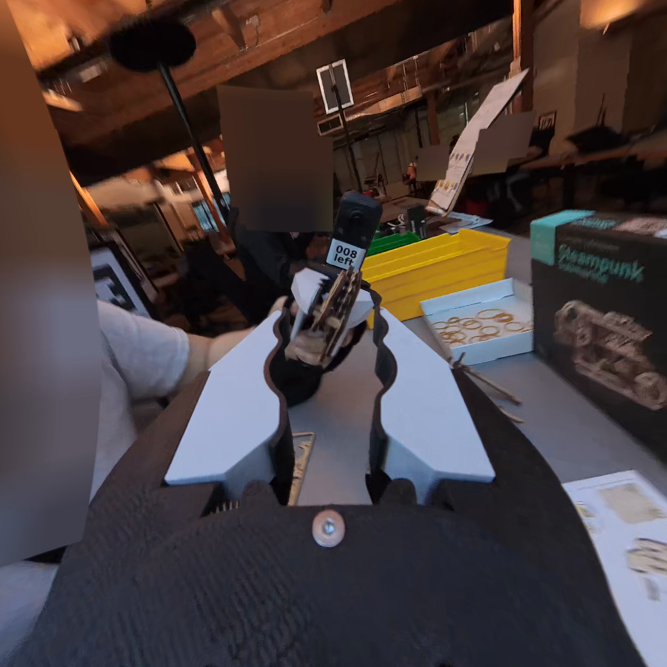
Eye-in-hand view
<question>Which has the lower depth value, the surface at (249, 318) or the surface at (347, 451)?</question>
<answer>The surface at (347, 451)</answer>
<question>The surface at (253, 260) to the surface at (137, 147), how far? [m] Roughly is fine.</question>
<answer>Roughly 5.3m</answer>
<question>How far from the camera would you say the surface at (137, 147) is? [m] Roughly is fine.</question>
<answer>Roughly 4.6m</answer>
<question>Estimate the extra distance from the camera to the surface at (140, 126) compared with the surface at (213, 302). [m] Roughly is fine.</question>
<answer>Roughly 1.8m</answer>
